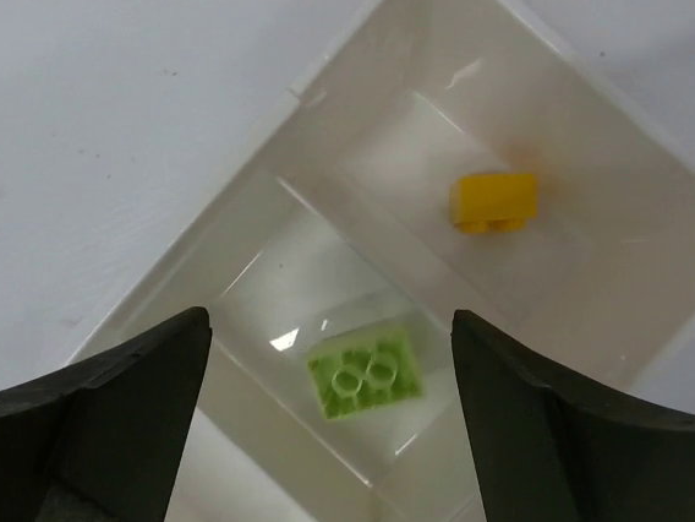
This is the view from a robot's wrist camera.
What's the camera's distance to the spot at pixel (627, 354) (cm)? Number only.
15.3
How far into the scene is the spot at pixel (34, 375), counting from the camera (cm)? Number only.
25.7
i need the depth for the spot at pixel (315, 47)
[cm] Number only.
24.0
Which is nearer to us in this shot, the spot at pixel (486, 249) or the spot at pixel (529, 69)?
spot at pixel (529, 69)
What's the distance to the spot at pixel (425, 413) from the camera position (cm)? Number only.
23.6
